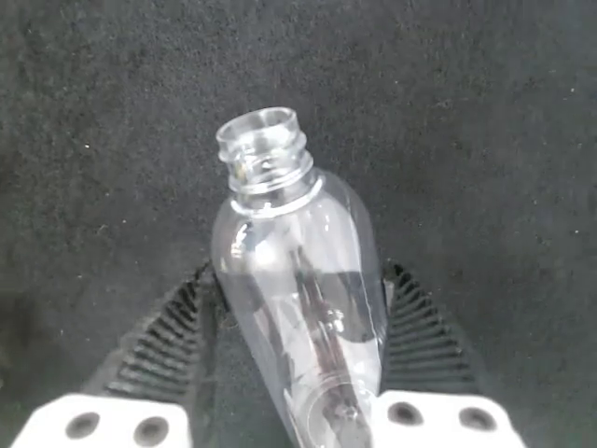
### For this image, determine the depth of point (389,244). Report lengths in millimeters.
165 millimeters.

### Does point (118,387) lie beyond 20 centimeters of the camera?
No.

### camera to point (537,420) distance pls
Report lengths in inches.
6.9 inches.

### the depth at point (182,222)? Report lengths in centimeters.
16.2 centimeters.

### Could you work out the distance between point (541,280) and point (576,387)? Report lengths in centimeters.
4.9 centimeters.

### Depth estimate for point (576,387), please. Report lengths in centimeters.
17.5 centimeters.

